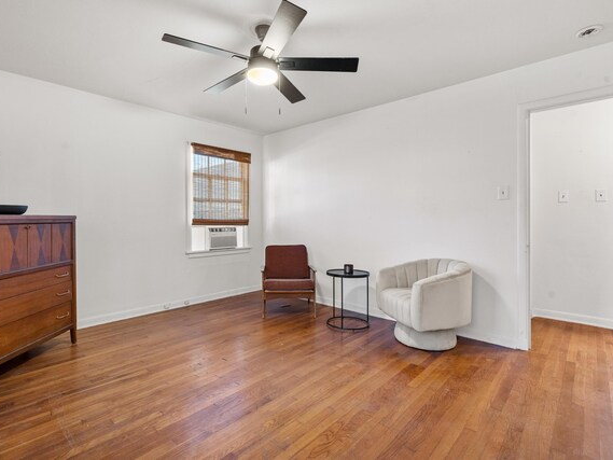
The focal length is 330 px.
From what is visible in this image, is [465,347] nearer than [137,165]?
Yes

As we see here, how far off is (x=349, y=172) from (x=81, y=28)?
10.2ft

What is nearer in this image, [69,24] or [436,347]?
[69,24]

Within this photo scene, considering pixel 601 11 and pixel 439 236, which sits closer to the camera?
pixel 601 11

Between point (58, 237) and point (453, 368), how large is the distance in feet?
11.8

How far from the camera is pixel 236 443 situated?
1755mm

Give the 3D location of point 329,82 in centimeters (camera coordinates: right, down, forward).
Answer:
(23, -151, 338)

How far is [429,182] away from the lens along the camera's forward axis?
3.72 m

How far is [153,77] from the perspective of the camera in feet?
10.5

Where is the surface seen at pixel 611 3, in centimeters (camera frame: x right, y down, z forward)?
(197, -146, 221)

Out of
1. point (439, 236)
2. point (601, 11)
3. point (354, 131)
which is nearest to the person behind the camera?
point (601, 11)

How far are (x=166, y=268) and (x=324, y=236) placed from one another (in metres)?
2.21

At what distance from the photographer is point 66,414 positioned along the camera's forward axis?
1977 millimetres

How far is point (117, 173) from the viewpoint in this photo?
3.84 metres

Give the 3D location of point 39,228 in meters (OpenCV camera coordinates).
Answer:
(-2.24, -0.01, 2.68)

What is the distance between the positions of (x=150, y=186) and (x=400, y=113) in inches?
127

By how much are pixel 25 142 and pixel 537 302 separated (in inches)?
236

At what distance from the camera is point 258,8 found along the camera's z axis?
2.19 metres

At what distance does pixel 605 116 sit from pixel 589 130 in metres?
0.18

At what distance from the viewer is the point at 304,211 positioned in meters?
4.99

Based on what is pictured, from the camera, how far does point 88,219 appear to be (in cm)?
361

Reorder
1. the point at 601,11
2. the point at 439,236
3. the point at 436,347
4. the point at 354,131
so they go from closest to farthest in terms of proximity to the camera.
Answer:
1. the point at 601,11
2. the point at 436,347
3. the point at 439,236
4. the point at 354,131

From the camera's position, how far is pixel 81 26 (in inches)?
92.7
